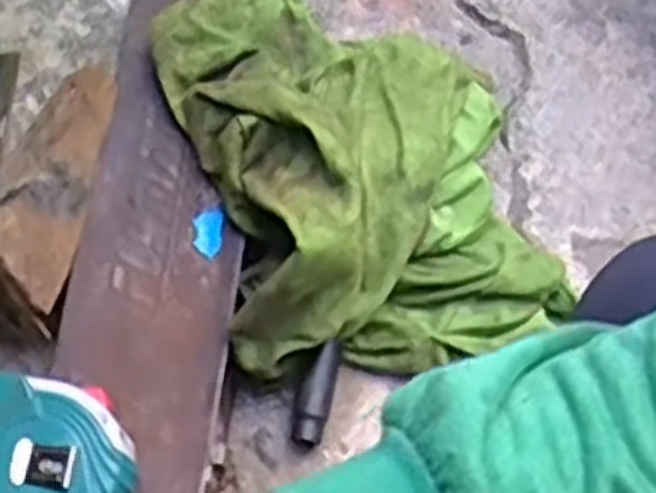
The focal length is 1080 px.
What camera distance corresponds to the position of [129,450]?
24.51 inches

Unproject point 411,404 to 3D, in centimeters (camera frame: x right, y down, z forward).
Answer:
(2.3, 4.3, 29.8)

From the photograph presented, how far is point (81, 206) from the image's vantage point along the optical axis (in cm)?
70.2

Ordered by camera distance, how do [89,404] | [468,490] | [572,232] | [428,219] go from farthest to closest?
[572,232]
[428,219]
[89,404]
[468,490]

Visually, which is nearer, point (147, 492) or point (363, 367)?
point (147, 492)

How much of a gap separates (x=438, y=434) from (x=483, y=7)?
2.104ft

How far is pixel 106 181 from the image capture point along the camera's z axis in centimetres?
71.9

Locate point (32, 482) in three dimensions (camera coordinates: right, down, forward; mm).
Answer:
(-160, 127, 599)

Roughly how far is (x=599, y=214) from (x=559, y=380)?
0.50m

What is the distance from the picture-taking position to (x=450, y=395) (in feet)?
0.94

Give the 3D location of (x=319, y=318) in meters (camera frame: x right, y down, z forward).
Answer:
(-0.005, 0.043, 0.658)

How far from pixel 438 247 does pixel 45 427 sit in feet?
0.87

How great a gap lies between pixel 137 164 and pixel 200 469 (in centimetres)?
20.9

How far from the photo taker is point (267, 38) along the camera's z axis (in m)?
0.75

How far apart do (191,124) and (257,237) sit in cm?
9.4

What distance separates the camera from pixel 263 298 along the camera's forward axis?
632 millimetres

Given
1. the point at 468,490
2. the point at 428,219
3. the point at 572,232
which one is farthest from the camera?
the point at 572,232

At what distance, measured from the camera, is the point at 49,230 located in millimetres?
680

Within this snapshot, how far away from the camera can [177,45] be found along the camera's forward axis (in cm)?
73.8

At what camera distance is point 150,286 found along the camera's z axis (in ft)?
2.26

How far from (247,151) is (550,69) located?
0.946ft

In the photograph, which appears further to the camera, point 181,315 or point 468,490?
point 181,315

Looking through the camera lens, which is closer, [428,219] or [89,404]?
[89,404]
